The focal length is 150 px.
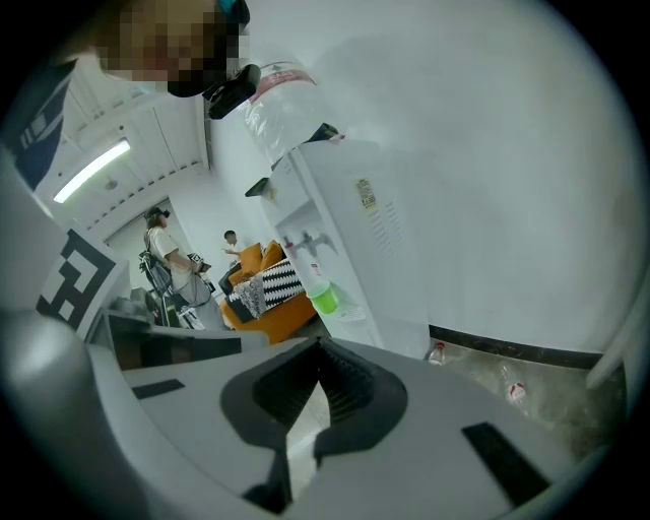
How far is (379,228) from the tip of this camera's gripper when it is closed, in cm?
29.3

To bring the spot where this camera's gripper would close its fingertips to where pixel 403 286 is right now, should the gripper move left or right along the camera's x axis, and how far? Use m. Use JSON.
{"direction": "right", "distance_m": 0.234}

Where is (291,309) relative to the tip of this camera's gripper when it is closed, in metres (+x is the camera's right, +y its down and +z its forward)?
(-0.167, 0.230, 0.777)

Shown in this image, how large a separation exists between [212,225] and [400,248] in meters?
3.246

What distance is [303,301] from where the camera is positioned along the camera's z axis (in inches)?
36.21

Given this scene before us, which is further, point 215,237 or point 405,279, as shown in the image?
point 215,237

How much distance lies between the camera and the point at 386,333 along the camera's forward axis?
34.4 cm

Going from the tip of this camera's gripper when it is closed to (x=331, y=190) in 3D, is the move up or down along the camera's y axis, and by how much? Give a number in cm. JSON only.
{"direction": "up", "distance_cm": 17.9}

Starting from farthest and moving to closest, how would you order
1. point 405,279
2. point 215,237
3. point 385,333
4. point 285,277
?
point 215,237, point 285,277, point 405,279, point 385,333

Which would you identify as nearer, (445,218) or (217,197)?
(445,218)

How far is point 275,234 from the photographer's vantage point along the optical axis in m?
0.486

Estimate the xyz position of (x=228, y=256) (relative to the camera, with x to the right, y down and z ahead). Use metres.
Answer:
(-1.828, -0.105, 2.739)

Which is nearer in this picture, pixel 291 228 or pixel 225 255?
pixel 291 228

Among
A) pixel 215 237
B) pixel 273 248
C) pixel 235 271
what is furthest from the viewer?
pixel 215 237

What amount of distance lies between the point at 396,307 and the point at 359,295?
0.463 feet

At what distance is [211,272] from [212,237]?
69.3 cm

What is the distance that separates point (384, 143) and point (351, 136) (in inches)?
4.85

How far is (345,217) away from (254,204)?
1.668 meters

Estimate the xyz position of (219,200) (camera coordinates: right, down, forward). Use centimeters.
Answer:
(-198.6, -120.2, 257.1)

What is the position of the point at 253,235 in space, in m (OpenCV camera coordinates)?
(-1.107, -0.436, 2.364)

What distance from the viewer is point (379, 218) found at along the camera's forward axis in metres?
0.332

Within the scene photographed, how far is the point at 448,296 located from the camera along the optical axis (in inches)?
17.30

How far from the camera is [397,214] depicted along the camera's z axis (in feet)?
1.259

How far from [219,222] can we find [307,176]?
3130mm

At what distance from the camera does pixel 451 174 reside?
28.3 centimetres

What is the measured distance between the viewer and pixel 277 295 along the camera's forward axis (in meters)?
0.807

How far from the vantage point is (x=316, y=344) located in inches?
3.90
